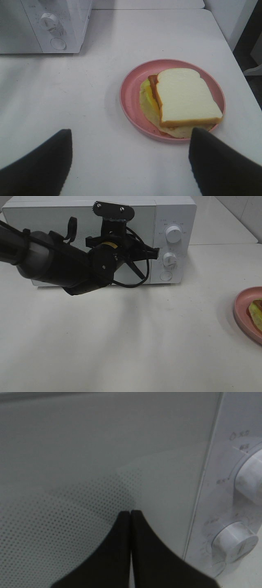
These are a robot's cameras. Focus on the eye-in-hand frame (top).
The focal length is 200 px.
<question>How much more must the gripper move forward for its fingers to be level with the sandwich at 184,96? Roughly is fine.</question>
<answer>Around 25 centimetres.</answer>
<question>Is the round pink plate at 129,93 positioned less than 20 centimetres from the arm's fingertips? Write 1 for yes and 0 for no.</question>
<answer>0</answer>
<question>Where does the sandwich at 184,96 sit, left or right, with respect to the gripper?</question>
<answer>Right.</answer>
